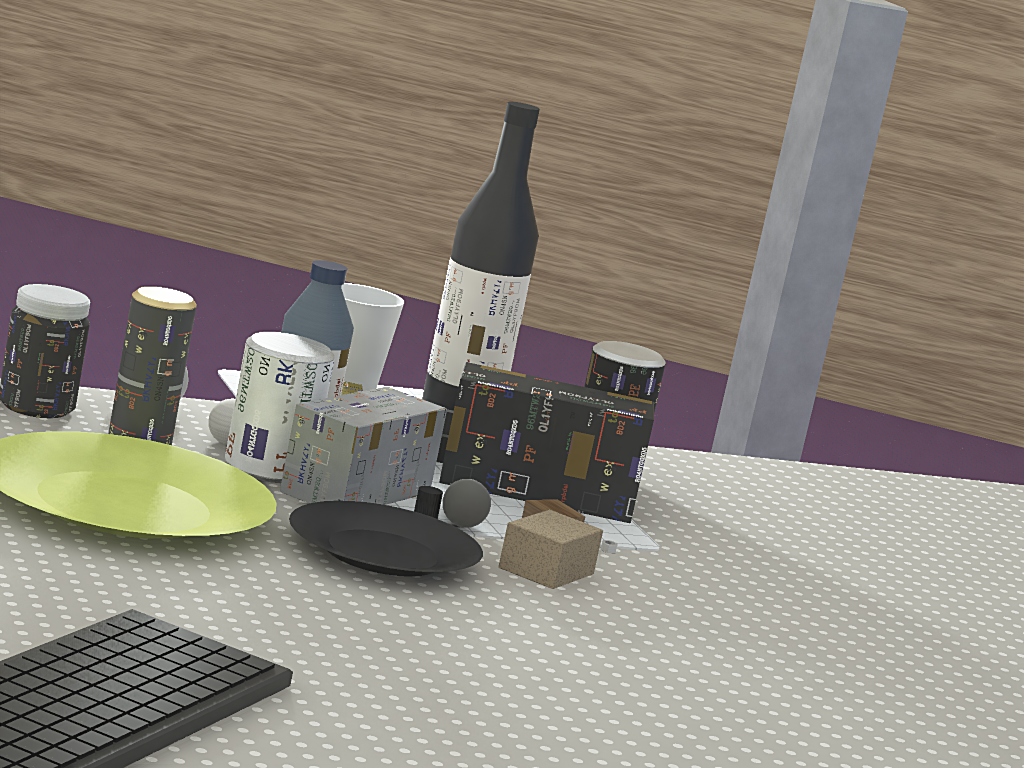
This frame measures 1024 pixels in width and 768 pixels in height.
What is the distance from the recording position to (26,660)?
1669 mm

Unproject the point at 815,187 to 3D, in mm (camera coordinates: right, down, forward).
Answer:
(442, -286, 3851)

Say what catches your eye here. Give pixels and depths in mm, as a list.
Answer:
- box [548,441]: 2254 mm
- jar [45,351]: 2202 mm

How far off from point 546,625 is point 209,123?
393.9 centimetres

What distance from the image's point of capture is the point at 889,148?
5512 mm

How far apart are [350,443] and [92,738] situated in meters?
0.574

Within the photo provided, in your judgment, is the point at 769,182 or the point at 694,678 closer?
the point at 694,678

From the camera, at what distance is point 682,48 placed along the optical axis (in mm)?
5552

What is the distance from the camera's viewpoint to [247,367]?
2163 mm

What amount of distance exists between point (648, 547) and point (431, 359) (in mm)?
347

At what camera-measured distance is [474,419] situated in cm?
225.3

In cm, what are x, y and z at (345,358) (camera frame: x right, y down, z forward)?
(-14.2, -2.2, 225.2)

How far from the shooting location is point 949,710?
77.96 inches

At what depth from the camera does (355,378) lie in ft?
8.007

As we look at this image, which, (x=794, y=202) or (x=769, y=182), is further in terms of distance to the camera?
(x=769, y=182)

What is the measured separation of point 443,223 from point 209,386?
43.06 inches

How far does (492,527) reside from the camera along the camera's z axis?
217.9 cm

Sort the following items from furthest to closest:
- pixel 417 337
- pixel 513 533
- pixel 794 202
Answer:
pixel 417 337
pixel 794 202
pixel 513 533
